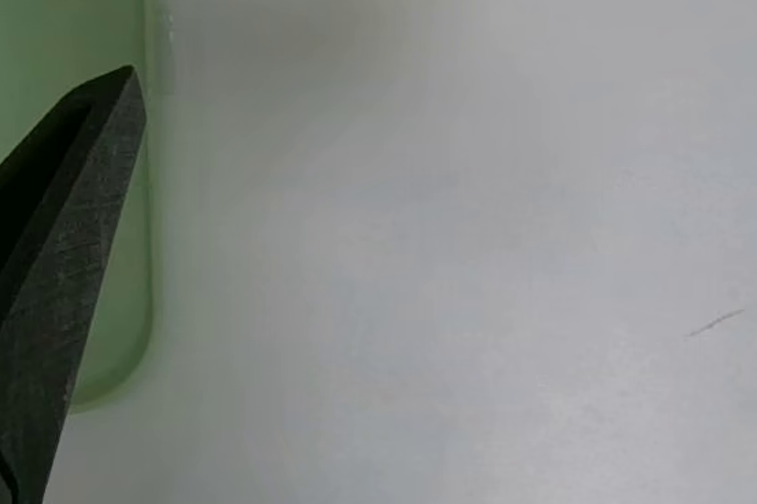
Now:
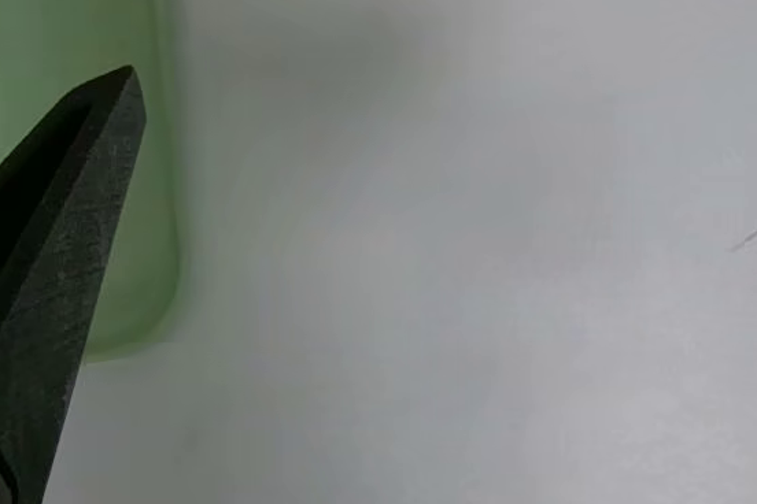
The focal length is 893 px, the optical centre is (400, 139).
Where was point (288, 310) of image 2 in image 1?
[263, 367]
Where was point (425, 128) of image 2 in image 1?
[408, 194]
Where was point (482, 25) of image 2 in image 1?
[468, 97]
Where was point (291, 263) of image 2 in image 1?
[268, 321]
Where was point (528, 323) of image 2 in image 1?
[498, 391]
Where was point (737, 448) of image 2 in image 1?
out of view
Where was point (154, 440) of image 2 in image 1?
[120, 492]
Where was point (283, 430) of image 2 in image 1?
[251, 487]
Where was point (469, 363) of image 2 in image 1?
[439, 428]
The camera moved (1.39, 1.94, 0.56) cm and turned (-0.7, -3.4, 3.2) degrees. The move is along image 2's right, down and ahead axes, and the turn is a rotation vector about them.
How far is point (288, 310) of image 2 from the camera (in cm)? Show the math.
Match in image 1: (263, 367)
Lens distortion: small
Without the rotation = (263, 367) rotated by (0.7, 3.4, -3.2) degrees = (330, 360)
Parallax in y = 360 - 310 = 50 px
Pixels from centre = 360 - 139 = 221 px
Depth = (focal length * move down - pixels from centre * move ahead) / parallax = (893 * 1.94 - 221 * 0.56) / 50 = (1732.42 - 123.76) / 50 = 1608.66 / 50 = 32.2 cm
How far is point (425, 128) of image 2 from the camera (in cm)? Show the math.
Match in image 1: (408, 194)
Lens distortion: small
Without the rotation = (408, 194) rotated by (0.7, 3.4, -3.2) degrees = (464, 181)
Parallax in y = 181 - 128 = 53 px
Pixels from centre = 181 - 139 = 42 px
Depth = (focal length * move down - pixels from centre * move ahead) / parallax = (893 * 1.94 - 42 * 0.56) / 53 = (1732.42 - 23.52) / 53 = 1708.9 / 53 = 32.2 cm
